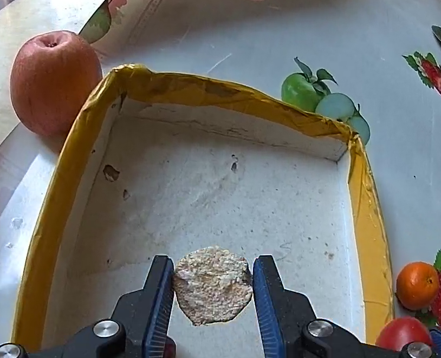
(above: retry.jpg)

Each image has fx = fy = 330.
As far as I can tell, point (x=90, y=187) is 19.5 cm from the camera.
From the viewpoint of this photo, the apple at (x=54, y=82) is 18.2 cm away.
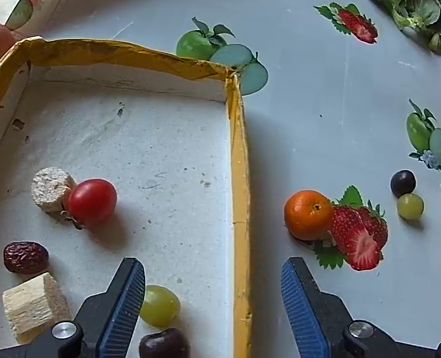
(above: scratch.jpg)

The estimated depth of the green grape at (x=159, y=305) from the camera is 17.3 cm.
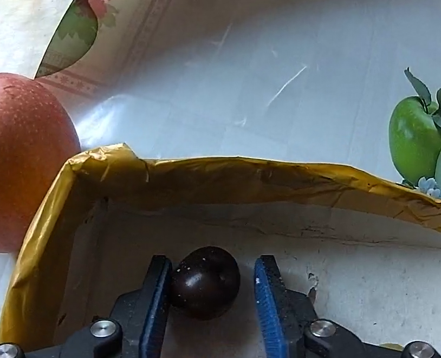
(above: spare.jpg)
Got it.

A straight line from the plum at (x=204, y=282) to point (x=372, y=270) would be 7.8 cm long.
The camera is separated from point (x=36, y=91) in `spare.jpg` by 10.7 cm.
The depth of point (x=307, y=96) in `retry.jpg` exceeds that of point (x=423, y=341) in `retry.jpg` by 17.1 cm.
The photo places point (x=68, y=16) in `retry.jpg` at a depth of 33.6 cm.
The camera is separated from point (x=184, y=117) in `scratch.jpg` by 26.6 cm.
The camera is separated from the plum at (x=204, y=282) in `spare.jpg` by 10.6 cm.
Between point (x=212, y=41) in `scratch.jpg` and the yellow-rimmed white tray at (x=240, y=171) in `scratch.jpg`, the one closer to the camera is the yellow-rimmed white tray at (x=240, y=171) in `scratch.jpg`.
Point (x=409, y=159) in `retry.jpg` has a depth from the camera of 28.4 cm.
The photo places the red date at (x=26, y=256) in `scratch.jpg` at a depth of 17.0 cm.
